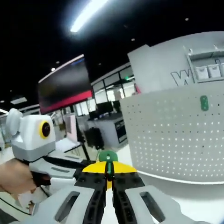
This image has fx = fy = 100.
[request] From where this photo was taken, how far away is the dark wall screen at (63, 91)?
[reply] 68.8 cm.
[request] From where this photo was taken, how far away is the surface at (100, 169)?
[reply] 8.2 cm.
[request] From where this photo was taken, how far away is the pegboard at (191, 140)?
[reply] 23.1 cm.
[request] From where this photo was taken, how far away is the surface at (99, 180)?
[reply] 6.4 cm.
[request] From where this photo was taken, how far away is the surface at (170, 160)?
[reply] 29.5 cm.
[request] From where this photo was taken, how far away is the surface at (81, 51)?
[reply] 224.2 cm.
